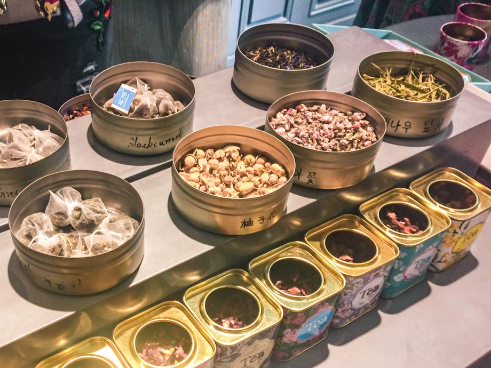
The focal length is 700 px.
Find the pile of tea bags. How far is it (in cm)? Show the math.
Pixel: (76, 226)
Edge pixels: (17, 231), (139, 224)
Apparent size = √((139 − 17)² + (231 − 224)²) = 122 px
Real size ≈ 9.9 cm
Distance = focal length × real size / apparent size = 700 × 9.9 / 122 = 56.8 cm
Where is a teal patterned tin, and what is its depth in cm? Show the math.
Pixel: (407, 234)
Edge pixels: (400, 188), (412, 285)
Apparent size = √((412 − 400)² + (285 − 188)²) = 98 px
Real size ≈ 9.5 cm
Distance = focal length × real size / apparent size = 700 × 9.5 / 98 = 67.9 cm
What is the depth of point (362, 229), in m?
0.664
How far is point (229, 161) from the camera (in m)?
0.631
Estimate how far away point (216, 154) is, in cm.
63.4
